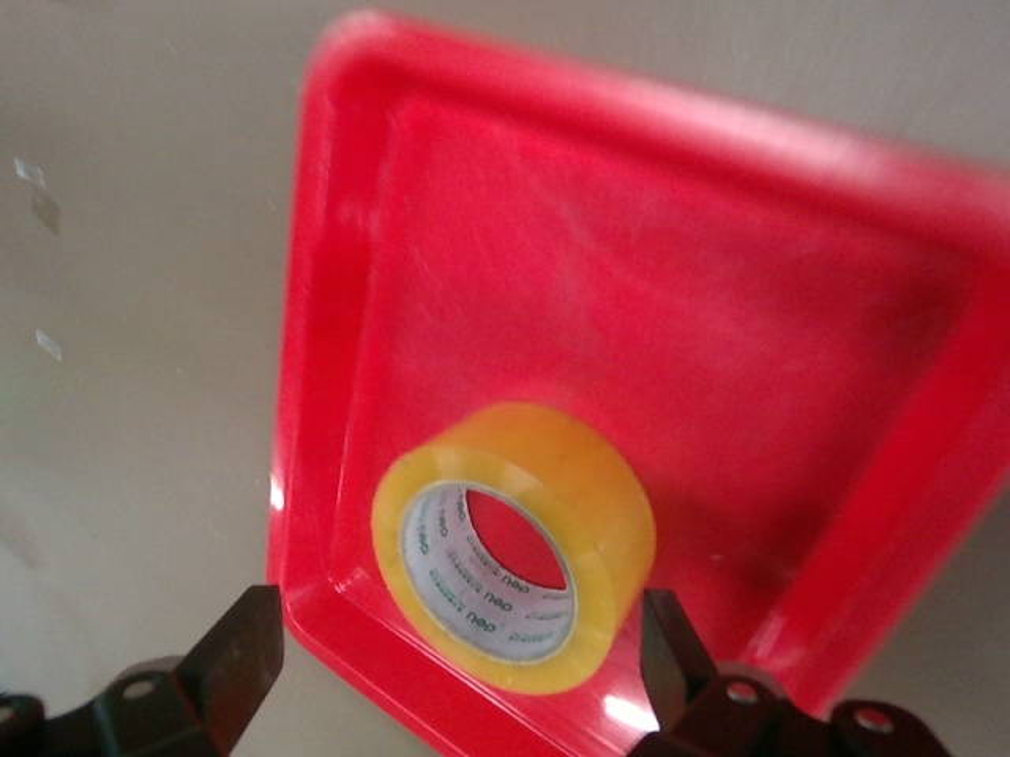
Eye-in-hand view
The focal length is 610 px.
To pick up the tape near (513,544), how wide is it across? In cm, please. about 10.1 cm
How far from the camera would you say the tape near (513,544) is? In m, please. about 0.295 m
